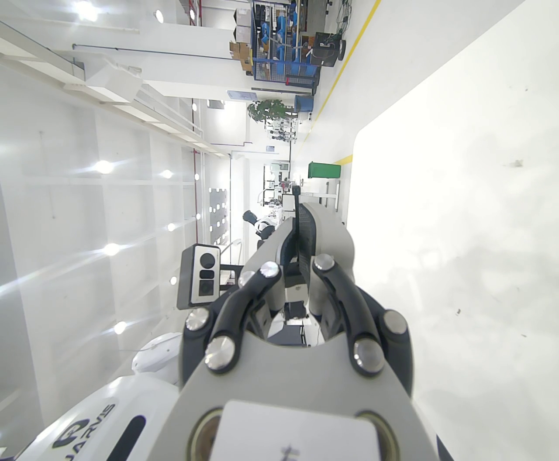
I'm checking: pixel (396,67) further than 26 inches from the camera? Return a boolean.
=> True
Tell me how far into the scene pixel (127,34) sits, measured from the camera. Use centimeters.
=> The depth is 359.6 centimeters.
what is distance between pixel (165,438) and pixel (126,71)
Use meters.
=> I'd say 5.256 meters.
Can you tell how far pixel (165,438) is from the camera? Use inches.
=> I'd say 1.8 inches.
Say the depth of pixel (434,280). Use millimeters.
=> It's about 324 millimeters away.
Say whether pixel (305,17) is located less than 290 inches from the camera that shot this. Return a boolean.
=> True
